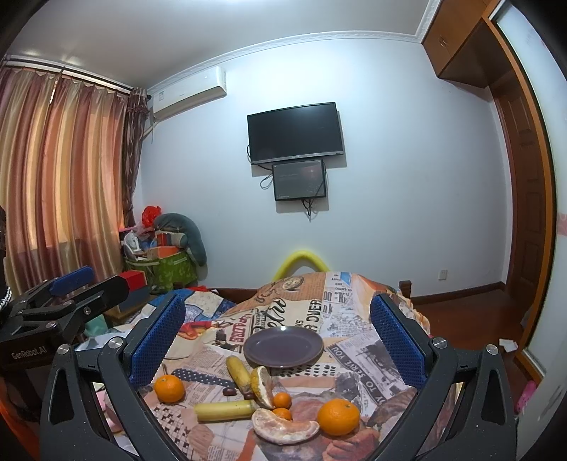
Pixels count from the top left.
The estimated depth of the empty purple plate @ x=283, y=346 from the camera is 0.50 metres.
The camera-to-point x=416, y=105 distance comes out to 1.32 metres.
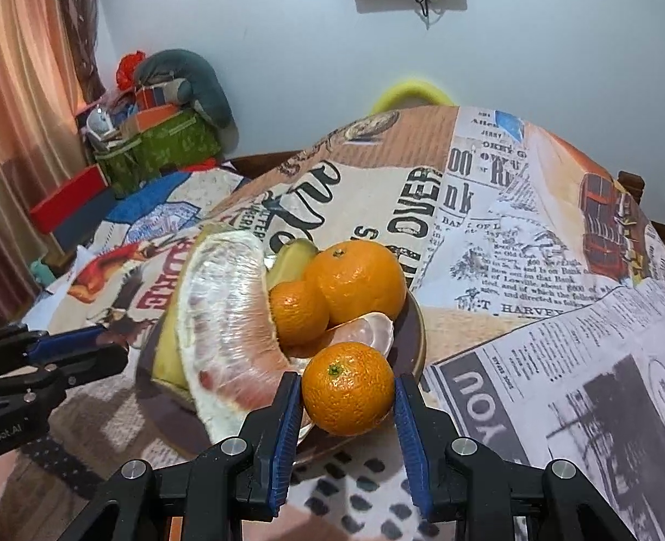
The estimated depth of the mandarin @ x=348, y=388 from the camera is 0.10 metres.
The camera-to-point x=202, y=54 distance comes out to 1.32 metres.
